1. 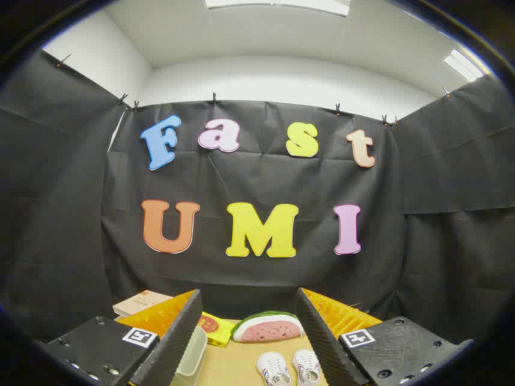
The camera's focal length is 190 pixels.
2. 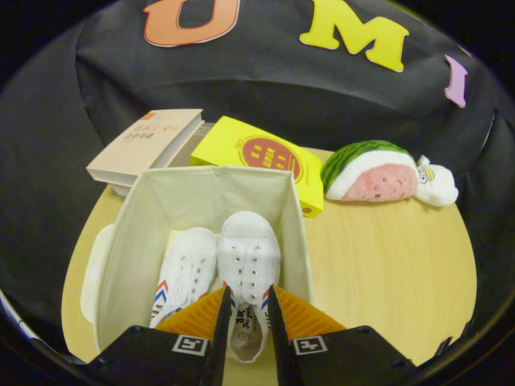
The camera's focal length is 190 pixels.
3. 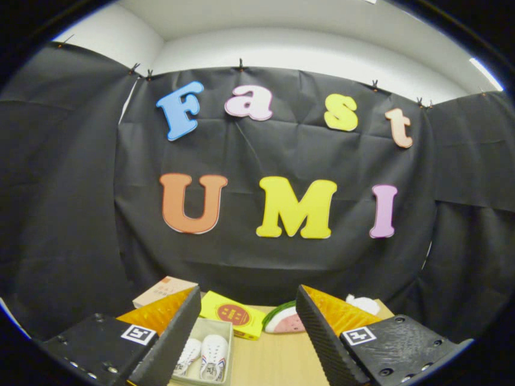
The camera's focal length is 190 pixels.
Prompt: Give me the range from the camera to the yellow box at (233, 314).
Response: 21.3 inches.

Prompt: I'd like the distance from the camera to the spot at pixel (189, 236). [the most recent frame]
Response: 31.5 inches.

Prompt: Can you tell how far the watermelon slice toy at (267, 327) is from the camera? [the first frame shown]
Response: 21.2 inches.

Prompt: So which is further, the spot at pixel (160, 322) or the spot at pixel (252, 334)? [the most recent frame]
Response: The spot at pixel (252, 334).

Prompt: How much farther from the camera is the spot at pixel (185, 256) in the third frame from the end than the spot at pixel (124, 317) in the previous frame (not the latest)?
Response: 28.9 inches.

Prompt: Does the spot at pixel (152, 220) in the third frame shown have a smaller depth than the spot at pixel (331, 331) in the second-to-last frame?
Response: Nope.

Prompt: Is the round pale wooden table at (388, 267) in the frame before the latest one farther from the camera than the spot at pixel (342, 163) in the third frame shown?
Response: Nope.

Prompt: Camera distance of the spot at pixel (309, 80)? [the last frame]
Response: 30.7 inches.

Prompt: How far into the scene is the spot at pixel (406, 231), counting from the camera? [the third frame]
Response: 30.0 inches.

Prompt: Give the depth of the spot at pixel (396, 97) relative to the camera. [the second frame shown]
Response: 15.5 inches.

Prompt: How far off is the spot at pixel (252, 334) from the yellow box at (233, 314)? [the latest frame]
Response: 4.6 inches.

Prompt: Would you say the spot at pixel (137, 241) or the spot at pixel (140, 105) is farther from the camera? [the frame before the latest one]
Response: The spot at pixel (140, 105).

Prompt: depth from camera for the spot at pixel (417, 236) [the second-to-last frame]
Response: 10.6 inches.

